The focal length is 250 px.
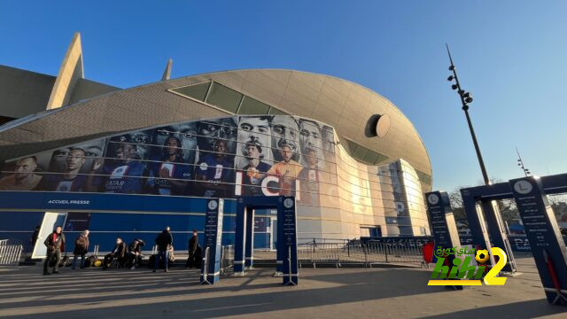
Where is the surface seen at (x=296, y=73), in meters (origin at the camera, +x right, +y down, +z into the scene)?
(1.32, -8.89, 25.58)

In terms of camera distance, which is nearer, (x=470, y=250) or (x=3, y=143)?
(x=470, y=250)

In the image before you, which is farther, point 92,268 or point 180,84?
point 180,84

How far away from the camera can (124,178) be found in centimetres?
1811

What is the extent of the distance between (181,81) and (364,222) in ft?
78.3

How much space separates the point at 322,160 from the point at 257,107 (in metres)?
8.52

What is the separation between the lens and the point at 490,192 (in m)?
9.06

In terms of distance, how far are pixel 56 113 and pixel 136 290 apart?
17.2 meters

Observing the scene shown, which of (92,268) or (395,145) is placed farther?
(395,145)

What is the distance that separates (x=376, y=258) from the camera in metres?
14.0

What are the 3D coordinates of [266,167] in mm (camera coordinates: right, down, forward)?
(-1554, 677, 22344)

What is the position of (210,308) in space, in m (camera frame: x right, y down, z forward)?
(-1.54, 3.15, 5.24)

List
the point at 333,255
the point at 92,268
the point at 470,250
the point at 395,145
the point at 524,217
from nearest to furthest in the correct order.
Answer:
the point at 524,217, the point at 470,250, the point at 92,268, the point at 333,255, the point at 395,145

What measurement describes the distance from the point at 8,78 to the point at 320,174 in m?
34.8

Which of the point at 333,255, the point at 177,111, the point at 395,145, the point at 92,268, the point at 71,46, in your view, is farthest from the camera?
the point at 395,145

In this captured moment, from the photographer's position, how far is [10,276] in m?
9.46

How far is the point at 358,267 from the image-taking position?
475 inches

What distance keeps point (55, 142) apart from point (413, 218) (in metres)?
38.7

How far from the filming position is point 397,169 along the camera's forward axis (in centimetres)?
3519

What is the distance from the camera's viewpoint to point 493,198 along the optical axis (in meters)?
9.17

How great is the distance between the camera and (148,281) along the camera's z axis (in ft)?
28.1

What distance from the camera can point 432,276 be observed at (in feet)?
27.0

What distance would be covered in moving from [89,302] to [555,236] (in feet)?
36.1
